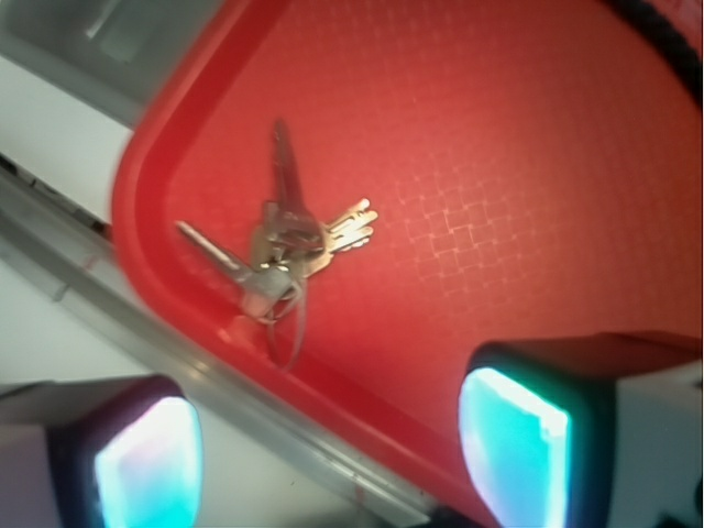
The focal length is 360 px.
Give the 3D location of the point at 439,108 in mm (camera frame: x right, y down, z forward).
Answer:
(45, -68, 152)

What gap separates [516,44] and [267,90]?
0.365 ft

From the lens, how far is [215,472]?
149 millimetres

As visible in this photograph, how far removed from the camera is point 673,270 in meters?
0.144

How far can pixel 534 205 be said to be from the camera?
14.8 centimetres

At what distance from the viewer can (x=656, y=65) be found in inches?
5.83

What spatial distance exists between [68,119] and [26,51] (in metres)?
0.056

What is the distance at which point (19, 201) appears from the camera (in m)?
0.154

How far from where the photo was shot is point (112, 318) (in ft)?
0.477

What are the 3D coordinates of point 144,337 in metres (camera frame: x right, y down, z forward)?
(-0.077, 0.028, 0.145)

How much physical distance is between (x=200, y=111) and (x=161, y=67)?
0.039m

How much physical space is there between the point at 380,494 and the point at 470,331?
0.075 meters

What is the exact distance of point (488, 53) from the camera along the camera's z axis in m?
0.152

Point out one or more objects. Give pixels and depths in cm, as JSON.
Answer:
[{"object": "silver keys", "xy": [288, 252], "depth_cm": 13.9}]

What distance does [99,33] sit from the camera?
6.58 inches
